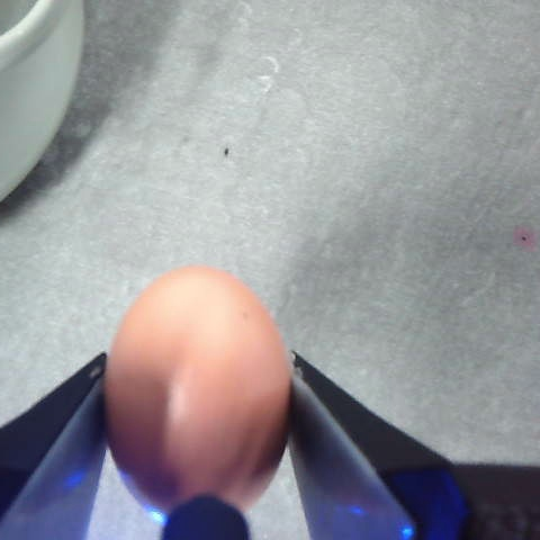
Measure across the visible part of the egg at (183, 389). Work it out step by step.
Real span ~ 4.4 cm
Edges: (105, 389), (289, 389)
Span in pixels = 289 - 105 = 184 px
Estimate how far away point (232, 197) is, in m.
0.280
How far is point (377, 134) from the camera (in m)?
0.279
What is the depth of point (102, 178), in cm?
28.9
